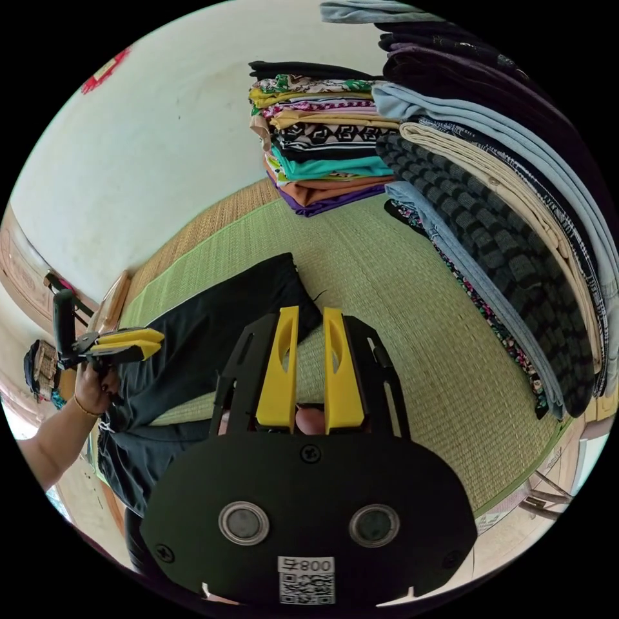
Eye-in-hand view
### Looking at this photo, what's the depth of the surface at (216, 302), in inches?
roughly 15.9 inches

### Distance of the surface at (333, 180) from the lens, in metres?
roughly 0.392 metres

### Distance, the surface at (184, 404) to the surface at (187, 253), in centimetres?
roughly 58.1 centimetres

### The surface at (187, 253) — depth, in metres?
roughly 0.606 metres

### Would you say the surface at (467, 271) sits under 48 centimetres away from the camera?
yes

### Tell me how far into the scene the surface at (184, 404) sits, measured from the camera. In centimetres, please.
roughly 30.1 centimetres

